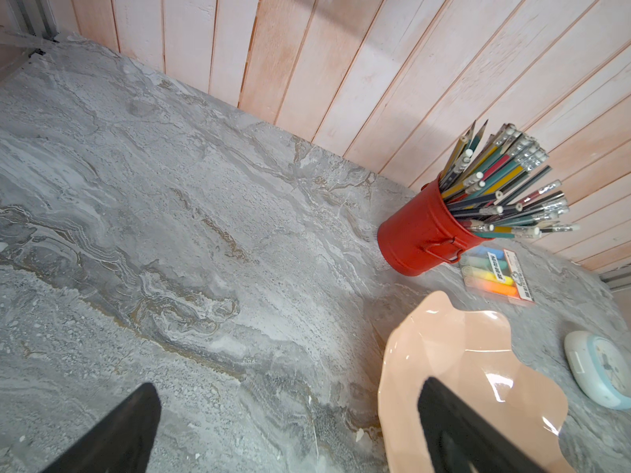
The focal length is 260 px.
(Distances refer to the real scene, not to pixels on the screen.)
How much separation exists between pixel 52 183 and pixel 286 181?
0.890ft

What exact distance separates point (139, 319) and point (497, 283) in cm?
51.2

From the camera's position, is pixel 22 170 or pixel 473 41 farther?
pixel 473 41

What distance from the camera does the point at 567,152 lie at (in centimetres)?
47.3

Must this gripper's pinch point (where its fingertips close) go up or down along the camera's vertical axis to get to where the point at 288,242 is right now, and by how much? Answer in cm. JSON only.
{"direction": "up", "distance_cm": 4.5}

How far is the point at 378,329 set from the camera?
34.1 centimetres

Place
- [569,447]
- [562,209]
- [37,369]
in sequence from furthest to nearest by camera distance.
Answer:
[569,447] → [562,209] → [37,369]

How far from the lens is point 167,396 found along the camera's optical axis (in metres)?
0.218

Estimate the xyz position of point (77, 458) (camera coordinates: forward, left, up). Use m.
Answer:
(0.056, 0.057, -0.049)

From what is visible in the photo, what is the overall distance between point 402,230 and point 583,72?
0.981 ft

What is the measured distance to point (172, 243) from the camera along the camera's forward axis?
0.914 ft

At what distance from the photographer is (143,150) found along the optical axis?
314 mm

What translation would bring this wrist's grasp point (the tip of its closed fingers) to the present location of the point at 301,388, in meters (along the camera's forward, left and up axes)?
(0.178, 0.005, -0.094)

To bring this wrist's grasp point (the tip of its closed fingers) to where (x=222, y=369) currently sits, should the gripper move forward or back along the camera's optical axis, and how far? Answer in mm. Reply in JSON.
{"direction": "forward", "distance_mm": 154}

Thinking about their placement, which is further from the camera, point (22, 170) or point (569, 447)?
point (569, 447)

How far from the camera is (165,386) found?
8.66 inches

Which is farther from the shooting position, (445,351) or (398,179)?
(398,179)

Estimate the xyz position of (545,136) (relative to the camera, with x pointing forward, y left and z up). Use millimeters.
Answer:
(455, -353, 144)

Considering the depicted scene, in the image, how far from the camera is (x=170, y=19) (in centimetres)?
35.0

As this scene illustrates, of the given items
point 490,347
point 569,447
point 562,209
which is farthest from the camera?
point 569,447

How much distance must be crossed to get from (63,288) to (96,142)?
16.9 cm

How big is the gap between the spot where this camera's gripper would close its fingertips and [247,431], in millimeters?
188

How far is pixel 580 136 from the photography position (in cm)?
45.3

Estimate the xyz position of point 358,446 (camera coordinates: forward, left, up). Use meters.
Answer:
(0.269, -0.043, -0.199)

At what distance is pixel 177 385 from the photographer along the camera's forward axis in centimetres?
22.4

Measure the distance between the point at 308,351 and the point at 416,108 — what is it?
0.369 m

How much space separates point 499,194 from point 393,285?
0.172m
